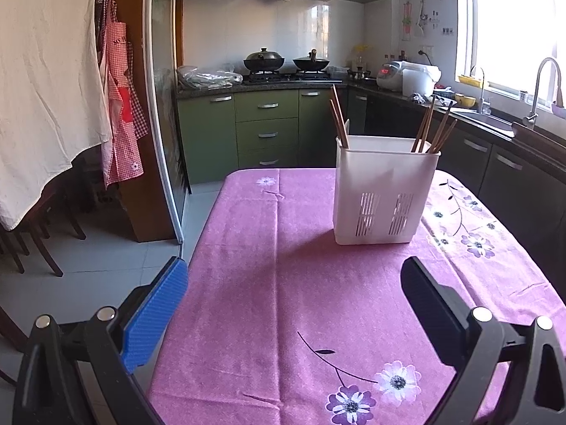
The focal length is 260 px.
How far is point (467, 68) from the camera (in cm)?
140.2
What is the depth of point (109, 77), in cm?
87.7
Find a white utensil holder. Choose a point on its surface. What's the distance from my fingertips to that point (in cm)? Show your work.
Where the fingertips would meet: pixel (293, 255), depth ≈ 13.1 cm
White utensil holder: pixel (384, 182), depth ≈ 33.5 cm
Ahead = object depth - fingertip depth = 33.5 - 13.1 = 20.4 cm
Right of the fingertips ≈ 12.2 cm
Down from the fingertips ≈ -4.2 cm
Distance = √(ahead² + right² + down²) = √(20.4² + 12.2² + (-4.2)²) = 24.1 cm
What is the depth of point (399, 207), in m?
0.354
